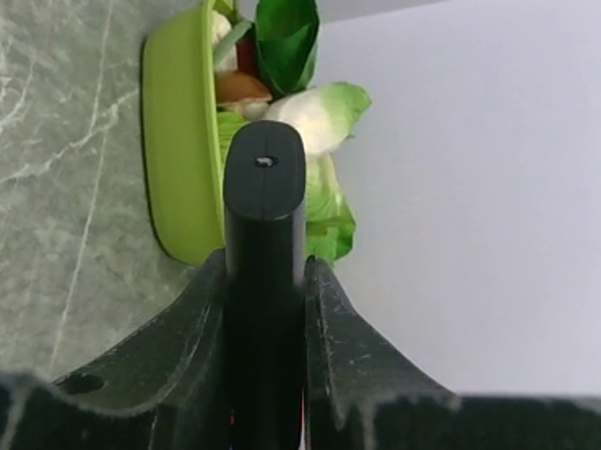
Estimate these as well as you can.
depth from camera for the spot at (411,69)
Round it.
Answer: Around 91 cm.
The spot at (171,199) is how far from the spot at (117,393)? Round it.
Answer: They're about 50 cm apart.
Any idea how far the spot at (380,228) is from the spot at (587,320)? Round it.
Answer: Just about 28 cm.
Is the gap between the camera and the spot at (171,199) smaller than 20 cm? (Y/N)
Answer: N
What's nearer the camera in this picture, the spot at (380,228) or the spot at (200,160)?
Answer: The spot at (200,160) is closer.
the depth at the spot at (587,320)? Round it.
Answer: Maybe 79 cm.
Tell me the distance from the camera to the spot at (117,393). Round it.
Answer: Roughly 7 cm from the viewpoint.
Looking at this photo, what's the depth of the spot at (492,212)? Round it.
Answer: Looks like 84 cm.
